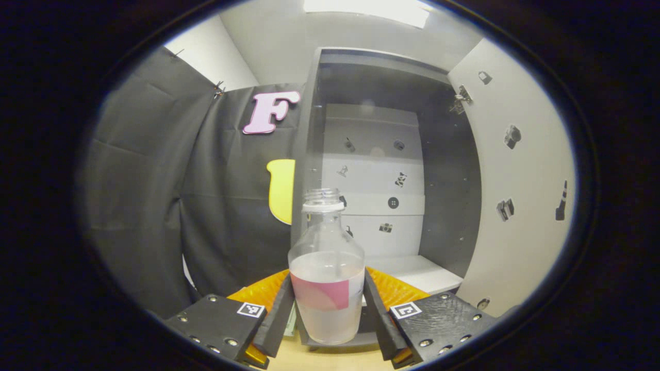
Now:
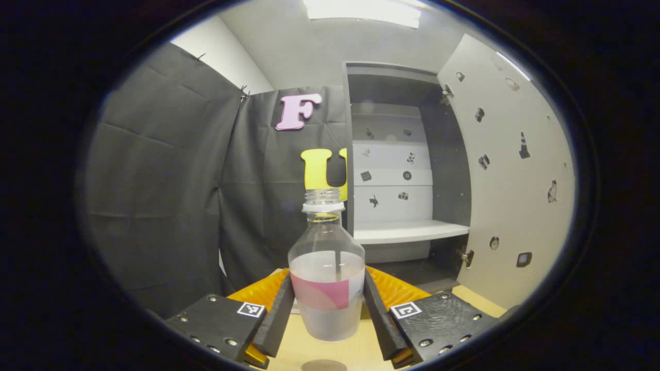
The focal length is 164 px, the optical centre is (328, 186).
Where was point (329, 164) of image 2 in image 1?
[296, 179]
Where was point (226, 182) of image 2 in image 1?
[187, 192]
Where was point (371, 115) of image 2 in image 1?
[355, 121]
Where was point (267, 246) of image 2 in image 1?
[231, 265]
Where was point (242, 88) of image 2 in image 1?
[218, 84]
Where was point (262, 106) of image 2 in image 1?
[232, 105]
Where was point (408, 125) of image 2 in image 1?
[401, 136]
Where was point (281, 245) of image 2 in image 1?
[245, 264]
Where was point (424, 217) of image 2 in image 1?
[408, 252]
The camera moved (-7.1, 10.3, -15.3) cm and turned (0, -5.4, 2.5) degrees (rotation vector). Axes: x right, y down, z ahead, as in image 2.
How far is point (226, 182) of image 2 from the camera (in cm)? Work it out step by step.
Match in image 1: (187, 192)
Lens distortion: too large to triangulate
Depth by eye ≈ 90.8 cm
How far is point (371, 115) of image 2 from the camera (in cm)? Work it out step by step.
Match in image 1: (355, 121)
Lens distortion: too large to triangulate
Depth by eye ≈ 71.9 cm
